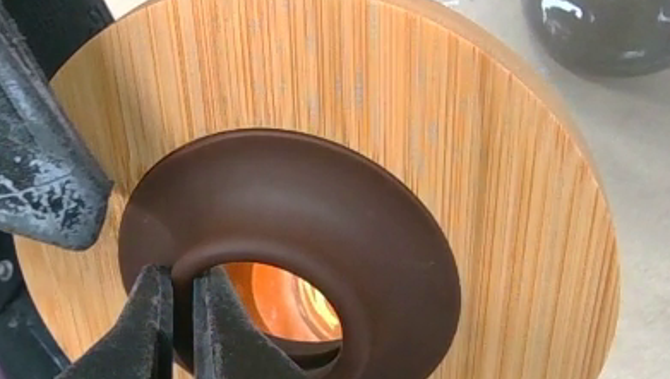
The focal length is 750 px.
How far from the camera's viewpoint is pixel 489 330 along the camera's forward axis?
0.464 ft

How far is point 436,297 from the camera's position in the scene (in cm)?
13.7

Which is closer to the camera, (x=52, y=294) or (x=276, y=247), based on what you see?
(x=276, y=247)

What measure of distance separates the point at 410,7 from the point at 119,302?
8.6 centimetres

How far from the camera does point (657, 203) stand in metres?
0.360

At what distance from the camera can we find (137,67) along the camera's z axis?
0.129 metres

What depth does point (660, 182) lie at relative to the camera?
1.182ft

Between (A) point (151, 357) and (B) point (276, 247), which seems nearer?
(A) point (151, 357)

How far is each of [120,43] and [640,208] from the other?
29.2 centimetres

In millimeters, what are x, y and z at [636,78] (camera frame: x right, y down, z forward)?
(133, -50, 368)

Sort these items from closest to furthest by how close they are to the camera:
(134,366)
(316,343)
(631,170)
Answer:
(134,366) → (316,343) → (631,170)

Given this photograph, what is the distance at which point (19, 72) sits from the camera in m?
0.107

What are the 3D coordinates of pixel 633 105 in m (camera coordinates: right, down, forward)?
(0.131, -0.038, 0.366)

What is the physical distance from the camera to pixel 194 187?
134 mm

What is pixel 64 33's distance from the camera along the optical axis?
0.500ft

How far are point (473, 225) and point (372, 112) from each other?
0.026 meters

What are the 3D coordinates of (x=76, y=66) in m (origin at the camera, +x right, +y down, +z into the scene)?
(-0.048, -0.023, 0.132)

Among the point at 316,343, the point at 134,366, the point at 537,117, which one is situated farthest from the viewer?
the point at 316,343

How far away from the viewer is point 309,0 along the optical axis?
12.0cm

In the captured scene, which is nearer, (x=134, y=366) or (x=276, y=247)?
(x=134, y=366)

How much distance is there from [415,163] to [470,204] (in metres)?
0.011

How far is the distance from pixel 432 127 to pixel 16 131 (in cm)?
6.7

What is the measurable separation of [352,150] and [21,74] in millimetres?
56
